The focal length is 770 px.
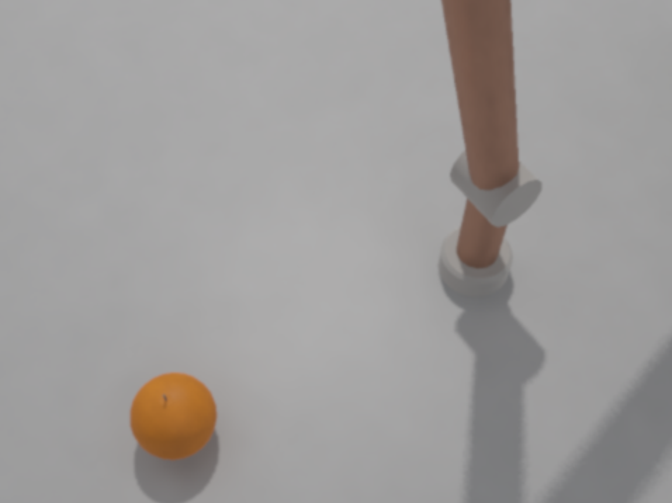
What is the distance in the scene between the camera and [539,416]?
2.462ft

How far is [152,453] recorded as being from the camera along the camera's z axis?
0.691 meters

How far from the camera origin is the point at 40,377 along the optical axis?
2.547 feet

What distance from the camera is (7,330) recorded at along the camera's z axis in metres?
0.807

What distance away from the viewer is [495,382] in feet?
2.528

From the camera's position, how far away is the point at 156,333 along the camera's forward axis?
804mm

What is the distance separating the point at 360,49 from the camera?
104.4 cm

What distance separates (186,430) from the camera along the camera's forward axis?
679mm

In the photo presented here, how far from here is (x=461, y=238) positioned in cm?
78.7

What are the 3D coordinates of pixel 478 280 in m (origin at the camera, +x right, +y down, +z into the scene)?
(0.147, 0.030, 0.799)
